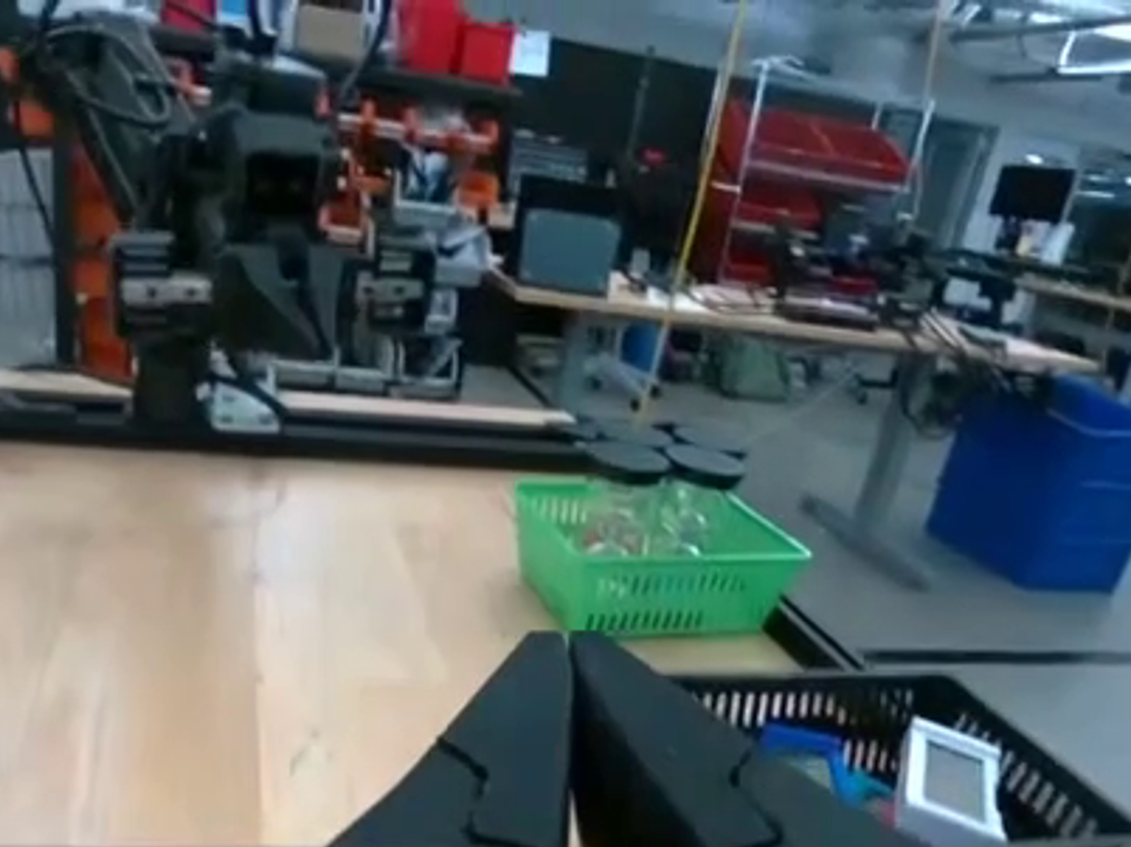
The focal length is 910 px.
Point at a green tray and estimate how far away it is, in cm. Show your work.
Location: (673, 595)
Edge pixels: (517, 548), (788, 580)
Span in pixels = sqrt((788 - 517)^2 + (580 - 548)^2) = 273 px
Actual span: about 16.0 cm
Distance = focal length * actual span / span in pixels = 910 * 16.0 / 273 = 53.3 cm
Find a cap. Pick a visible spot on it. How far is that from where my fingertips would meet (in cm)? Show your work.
Where the fingertips would meet: pixel (561, 666), depth: about 10.9 cm
Cap: pixel (623, 462), depth: about 50.2 cm
Ahead = object depth - fingertip depth = 50.2 - 10.9 = 39.3 cm
Right of the fingertips: about 7.2 cm
Down from the fingertips: about -4.5 cm
Distance = sqrt(ahead^2 + right^2 + down^2) = sqrt(39.3^2 + 7.2^2 + (-4.5)^2) = 40.2 cm
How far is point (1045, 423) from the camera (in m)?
2.822
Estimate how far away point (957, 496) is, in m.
3.159
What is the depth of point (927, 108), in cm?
475.8
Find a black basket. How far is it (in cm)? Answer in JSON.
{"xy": [1062, 817], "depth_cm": 35.5}
